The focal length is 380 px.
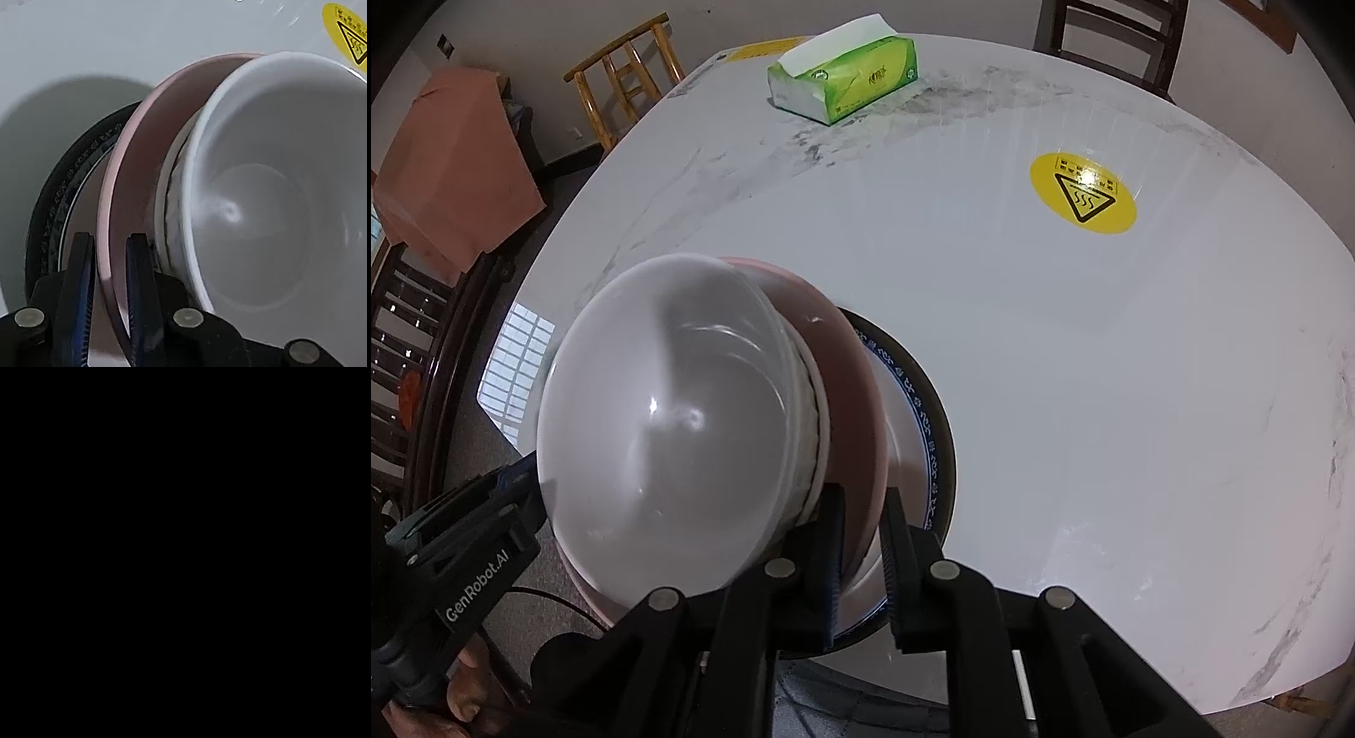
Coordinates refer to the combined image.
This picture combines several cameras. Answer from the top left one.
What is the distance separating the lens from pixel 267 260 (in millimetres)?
167

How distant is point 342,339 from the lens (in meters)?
0.139

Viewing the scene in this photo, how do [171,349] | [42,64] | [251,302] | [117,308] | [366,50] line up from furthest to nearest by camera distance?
[366,50] → [42,64] → [251,302] → [117,308] → [171,349]

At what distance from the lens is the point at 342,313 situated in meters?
0.149

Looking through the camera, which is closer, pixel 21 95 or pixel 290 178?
pixel 290 178

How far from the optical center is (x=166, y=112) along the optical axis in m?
0.131

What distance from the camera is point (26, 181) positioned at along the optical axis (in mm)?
197

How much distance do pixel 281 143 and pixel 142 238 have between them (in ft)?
0.274

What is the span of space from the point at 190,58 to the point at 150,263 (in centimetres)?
20.4

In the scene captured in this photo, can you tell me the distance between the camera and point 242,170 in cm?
16.6

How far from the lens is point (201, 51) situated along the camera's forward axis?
27.5 centimetres

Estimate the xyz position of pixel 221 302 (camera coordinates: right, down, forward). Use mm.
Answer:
(17, 51, 157)

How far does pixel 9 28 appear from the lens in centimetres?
21.9

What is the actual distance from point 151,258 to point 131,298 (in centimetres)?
1.6

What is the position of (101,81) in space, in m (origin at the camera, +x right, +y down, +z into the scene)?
(-0.052, -0.067, 0.234)

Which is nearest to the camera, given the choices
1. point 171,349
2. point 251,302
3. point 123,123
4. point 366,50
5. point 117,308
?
point 171,349

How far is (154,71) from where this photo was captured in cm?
25.2

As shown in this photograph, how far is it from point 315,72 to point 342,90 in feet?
0.053

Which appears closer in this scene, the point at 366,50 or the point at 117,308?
the point at 117,308

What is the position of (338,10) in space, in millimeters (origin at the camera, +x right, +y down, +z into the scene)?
(189, -192, 382)

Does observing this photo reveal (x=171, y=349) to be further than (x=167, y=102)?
No

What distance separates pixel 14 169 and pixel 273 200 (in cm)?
13.9

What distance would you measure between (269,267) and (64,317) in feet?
0.365
